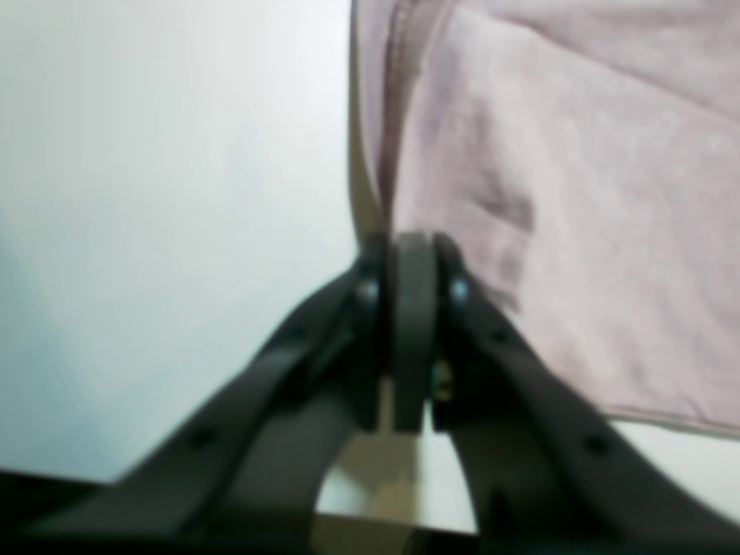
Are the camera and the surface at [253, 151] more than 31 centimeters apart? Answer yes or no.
no
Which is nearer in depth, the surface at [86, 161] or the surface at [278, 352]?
the surface at [278, 352]
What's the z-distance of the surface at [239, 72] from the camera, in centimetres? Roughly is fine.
13 centimeters
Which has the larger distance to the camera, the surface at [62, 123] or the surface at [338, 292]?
the surface at [62, 123]
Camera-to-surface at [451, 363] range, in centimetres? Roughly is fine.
9 centimeters
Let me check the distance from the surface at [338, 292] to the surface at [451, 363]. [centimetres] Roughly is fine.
3 centimeters
